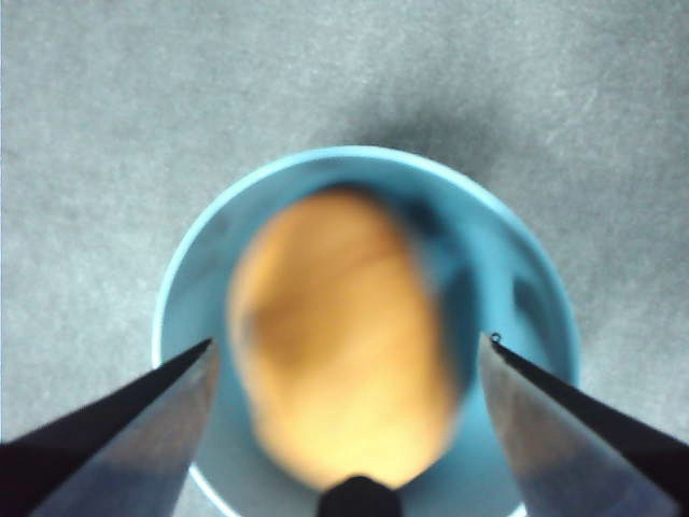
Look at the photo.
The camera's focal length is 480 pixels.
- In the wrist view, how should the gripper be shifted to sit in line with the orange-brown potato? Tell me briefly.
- You'd go 4 millimetres left and 3 millimetres up.
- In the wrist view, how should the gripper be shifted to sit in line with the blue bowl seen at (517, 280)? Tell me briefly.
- You'd go 49 millimetres right and 14 millimetres up.
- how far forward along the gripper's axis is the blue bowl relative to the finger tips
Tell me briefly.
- Something like 16 millimetres.
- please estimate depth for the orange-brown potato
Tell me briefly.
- Roughly 133 millimetres.
